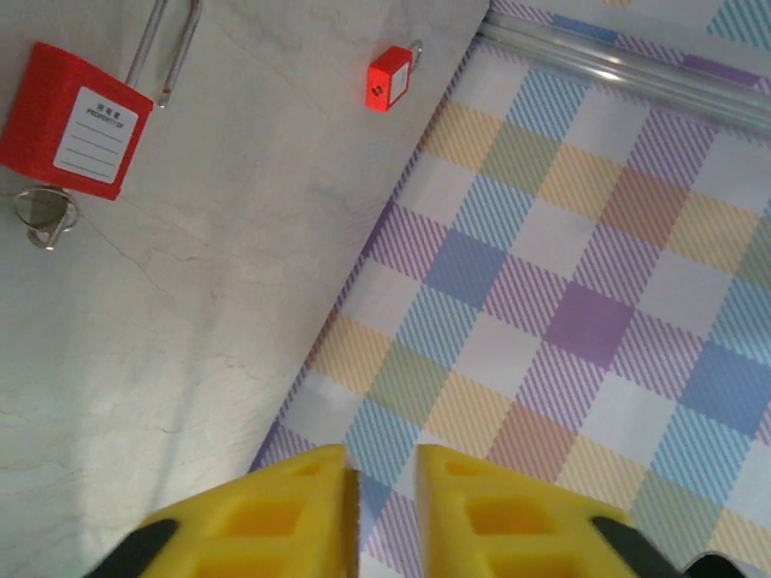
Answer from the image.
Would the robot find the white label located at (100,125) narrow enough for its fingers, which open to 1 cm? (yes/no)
No.
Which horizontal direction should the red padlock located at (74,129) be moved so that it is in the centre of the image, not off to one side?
right
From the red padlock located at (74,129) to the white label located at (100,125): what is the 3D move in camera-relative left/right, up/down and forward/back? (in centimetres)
right: 0.4 / up: 0.4 / forward: 0.9
